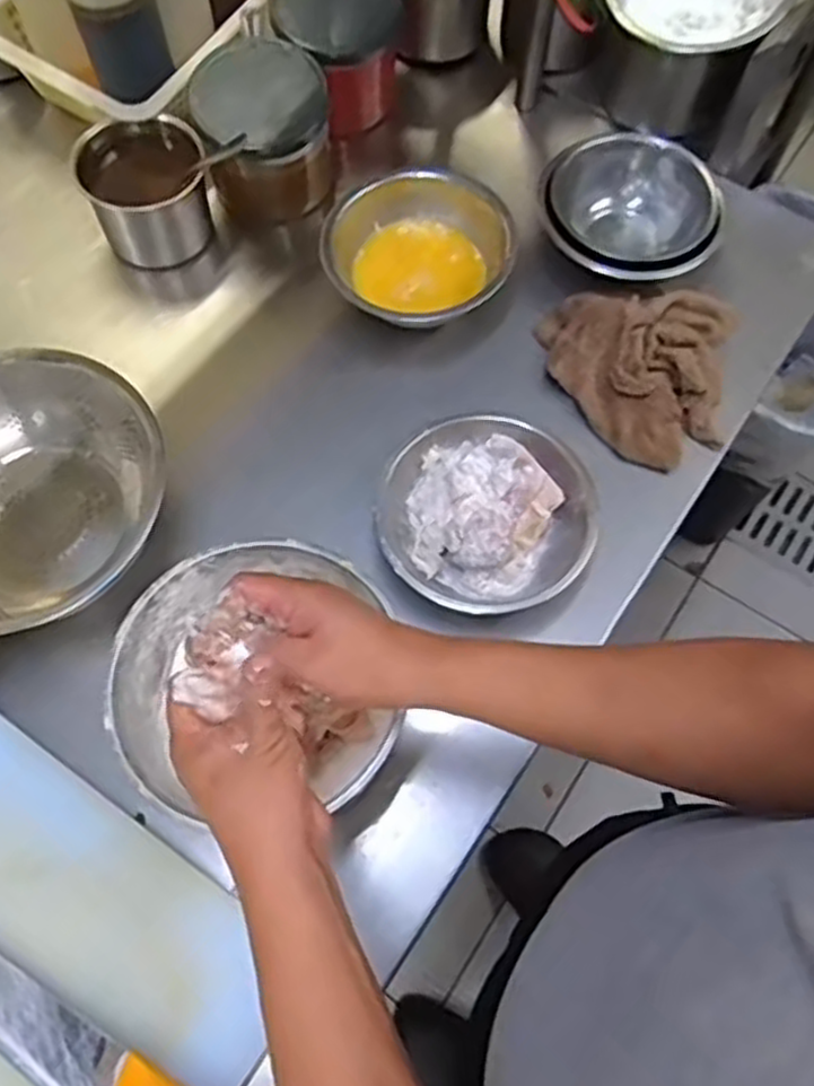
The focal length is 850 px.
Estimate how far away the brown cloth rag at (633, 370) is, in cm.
76.6
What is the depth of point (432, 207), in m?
0.761
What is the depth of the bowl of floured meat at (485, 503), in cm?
70.3
